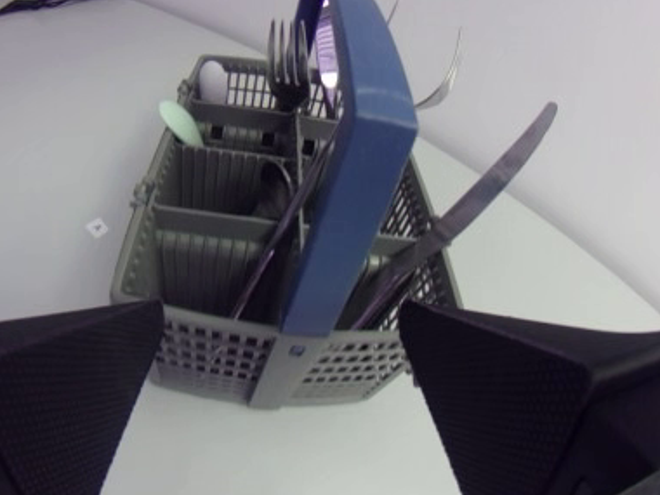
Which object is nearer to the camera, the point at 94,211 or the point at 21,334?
the point at 21,334

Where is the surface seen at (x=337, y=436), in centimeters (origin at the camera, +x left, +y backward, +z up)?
(-0.8, -23.7, -12.3)

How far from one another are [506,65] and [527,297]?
265mm

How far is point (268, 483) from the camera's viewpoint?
0.205m

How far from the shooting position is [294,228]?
7.21 inches

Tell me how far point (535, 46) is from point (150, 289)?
451 millimetres

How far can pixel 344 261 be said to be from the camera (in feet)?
0.388

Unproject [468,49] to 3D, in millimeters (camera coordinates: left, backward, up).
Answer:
(-173, -413, 232)

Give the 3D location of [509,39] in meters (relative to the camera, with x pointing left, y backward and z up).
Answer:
(-0.216, -0.378, 0.232)

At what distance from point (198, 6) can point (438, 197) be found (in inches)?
20.54

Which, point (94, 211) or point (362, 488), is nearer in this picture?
point (362, 488)

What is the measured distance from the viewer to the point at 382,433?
245mm

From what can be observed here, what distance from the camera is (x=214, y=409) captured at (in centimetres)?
22.6

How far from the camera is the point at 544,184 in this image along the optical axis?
45.6 cm

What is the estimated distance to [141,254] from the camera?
0.164 metres

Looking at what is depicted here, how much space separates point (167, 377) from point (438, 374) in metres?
0.175

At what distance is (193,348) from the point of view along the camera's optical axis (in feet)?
0.557

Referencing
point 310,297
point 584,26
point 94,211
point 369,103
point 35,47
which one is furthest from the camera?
point 35,47

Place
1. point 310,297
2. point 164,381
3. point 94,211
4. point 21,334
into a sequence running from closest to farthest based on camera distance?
1. point 21,334
2. point 310,297
3. point 164,381
4. point 94,211

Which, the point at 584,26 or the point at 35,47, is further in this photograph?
the point at 35,47

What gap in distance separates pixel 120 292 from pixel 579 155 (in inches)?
19.33

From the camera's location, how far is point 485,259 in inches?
14.90

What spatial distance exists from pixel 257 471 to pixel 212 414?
0.151 feet
